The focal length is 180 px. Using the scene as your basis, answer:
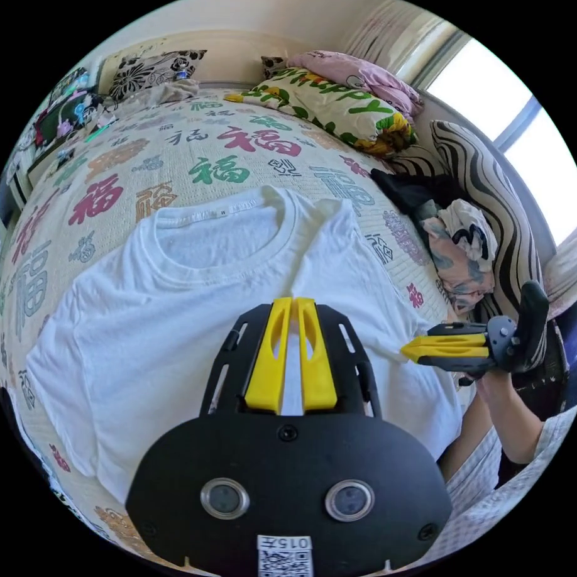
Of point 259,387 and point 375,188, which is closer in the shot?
point 259,387

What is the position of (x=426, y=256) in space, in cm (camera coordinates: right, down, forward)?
(36.0, -8.7, 37.3)

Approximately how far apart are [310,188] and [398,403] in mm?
395

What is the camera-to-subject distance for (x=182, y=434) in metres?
0.040

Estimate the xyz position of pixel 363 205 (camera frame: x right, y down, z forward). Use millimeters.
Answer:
(168, -189, 353)

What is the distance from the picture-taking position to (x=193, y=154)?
27.4 centimetres

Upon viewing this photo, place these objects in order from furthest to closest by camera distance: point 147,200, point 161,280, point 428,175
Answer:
point 428,175 > point 147,200 > point 161,280

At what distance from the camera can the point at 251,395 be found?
6.1cm

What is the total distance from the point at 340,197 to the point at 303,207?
11.9cm

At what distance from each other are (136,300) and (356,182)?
20.35 inches

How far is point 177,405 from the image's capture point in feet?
0.409

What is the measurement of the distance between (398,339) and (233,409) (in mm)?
260

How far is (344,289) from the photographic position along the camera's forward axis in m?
0.232

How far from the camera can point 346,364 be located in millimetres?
72

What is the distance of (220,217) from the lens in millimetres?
221

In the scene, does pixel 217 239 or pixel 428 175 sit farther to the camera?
pixel 428 175

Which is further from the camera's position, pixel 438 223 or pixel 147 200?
pixel 438 223

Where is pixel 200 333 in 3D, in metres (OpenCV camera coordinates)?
(-0.088, 0.044, 0.159)

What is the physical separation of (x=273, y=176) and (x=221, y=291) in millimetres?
246

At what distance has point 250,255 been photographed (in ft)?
0.687

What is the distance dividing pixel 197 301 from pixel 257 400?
0.142 m

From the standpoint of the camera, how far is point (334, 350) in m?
0.080

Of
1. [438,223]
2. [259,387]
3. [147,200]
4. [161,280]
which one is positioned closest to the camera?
[259,387]
